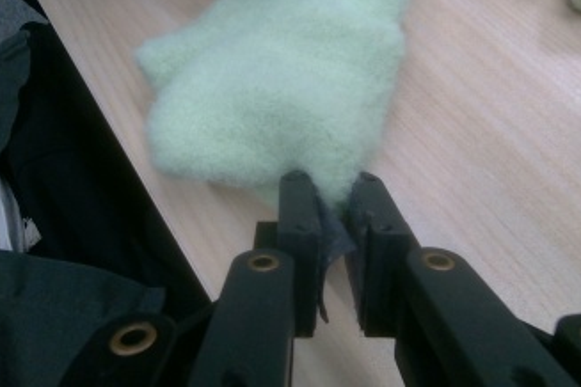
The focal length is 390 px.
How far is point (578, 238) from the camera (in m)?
0.115
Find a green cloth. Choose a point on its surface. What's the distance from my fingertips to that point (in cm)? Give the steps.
Where the fingertips would meet: at (321, 196), depth ≈ 11.2 cm
Green cloth: at (270, 77), depth ≈ 9.2 cm
Forward = object depth - fingertip depth = 9.2 - 11.2 = -2.0 cm
Right of the fingertips ≈ -1.4 cm
Down from the fingertips ≈ -3.0 cm
Distance = sqrt(forward^2 + right^2 + down^2) = sqrt((-2.0)^2 + (-1.4)^2 + (-3.0)^2) = 3.9 cm
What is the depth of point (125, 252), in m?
0.211
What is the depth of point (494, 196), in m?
0.122
